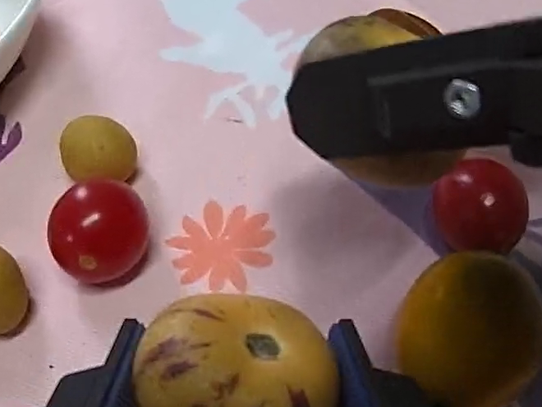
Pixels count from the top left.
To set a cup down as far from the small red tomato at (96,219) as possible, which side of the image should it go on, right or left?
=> right
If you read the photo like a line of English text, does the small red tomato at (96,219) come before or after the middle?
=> before
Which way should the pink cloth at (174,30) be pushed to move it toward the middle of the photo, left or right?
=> right
